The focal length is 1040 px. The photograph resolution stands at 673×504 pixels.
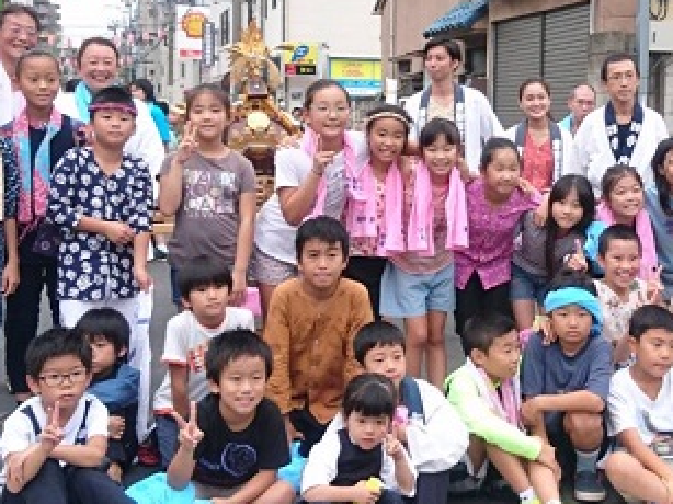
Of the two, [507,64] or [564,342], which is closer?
[564,342]

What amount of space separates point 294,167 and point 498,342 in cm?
145

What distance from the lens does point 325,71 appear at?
106ft

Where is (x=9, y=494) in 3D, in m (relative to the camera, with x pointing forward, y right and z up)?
(3.75, -1.16, -0.86)

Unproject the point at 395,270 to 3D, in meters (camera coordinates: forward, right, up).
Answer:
(5.11, 0.29, -0.09)

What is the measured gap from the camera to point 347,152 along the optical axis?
16.7ft

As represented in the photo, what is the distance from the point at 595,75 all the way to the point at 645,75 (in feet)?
4.24

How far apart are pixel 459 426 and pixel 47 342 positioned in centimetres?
155

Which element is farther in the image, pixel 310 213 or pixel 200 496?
pixel 310 213

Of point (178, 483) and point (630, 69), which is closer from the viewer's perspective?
point (178, 483)

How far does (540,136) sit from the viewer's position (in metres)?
6.14

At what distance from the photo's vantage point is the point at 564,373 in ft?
14.2

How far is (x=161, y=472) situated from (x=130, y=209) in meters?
1.22

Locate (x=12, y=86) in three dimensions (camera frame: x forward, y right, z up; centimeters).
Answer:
(546, -168, 86)

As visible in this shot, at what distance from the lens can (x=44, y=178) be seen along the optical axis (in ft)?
16.9

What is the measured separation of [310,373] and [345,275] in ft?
2.80

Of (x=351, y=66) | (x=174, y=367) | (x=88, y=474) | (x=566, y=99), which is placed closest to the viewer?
(x=88, y=474)

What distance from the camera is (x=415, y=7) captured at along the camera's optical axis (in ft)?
69.0

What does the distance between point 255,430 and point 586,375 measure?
1.40 m

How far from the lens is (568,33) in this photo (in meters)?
13.9

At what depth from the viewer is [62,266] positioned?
4865 millimetres

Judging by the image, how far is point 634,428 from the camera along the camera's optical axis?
4171 millimetres

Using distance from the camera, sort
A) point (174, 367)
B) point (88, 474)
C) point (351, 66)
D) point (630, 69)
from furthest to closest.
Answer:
1. point (351, 66)
2. point (630, 69)
3. point (174, 367)
4. point (88, 474)
